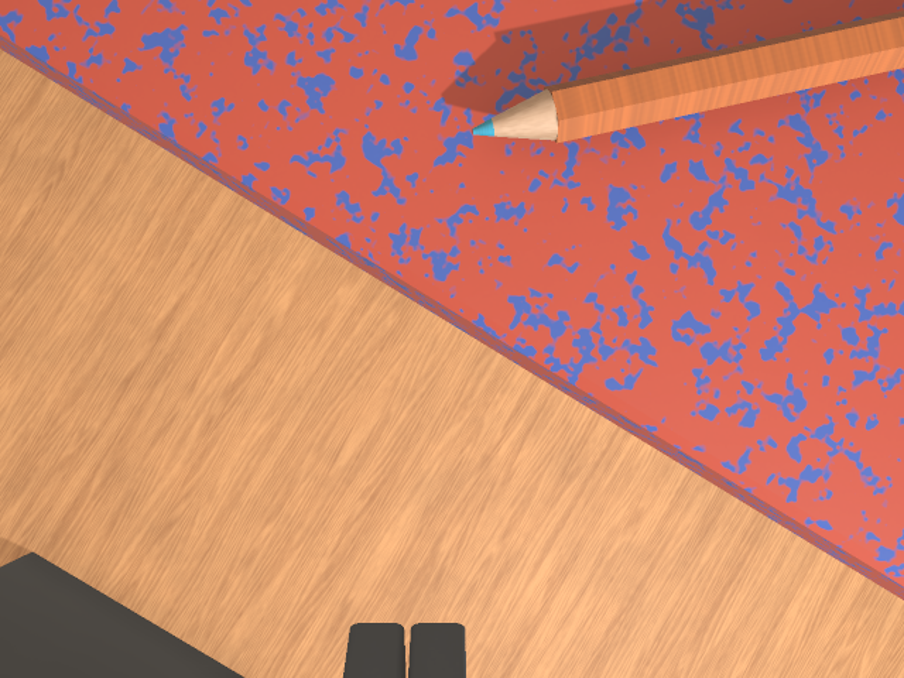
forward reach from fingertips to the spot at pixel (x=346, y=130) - 5.6 centimeters
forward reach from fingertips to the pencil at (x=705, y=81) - 5.4 centimeters
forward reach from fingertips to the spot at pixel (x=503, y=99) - 6.0 centimeters
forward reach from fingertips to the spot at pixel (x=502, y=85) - 6.1 centimeters
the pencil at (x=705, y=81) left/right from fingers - 4.9 centimeters to the right
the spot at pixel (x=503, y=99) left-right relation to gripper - Right
